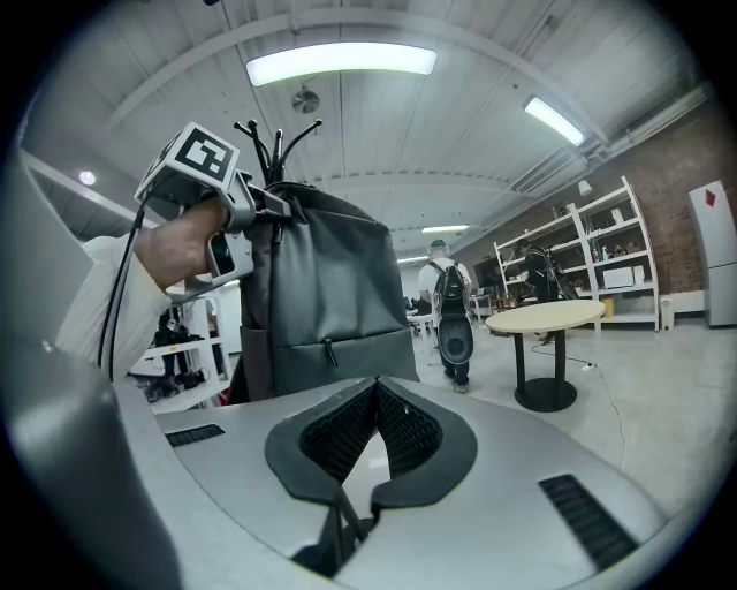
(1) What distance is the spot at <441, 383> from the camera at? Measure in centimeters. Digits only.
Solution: 172.3
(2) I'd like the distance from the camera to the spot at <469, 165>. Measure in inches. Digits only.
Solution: 74.4
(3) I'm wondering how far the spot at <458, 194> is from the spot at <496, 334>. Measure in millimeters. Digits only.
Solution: 2597
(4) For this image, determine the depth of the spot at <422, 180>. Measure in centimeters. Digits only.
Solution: 205.6
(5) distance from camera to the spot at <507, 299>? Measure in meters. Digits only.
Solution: 3.187
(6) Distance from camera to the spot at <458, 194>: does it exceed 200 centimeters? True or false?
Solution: True.
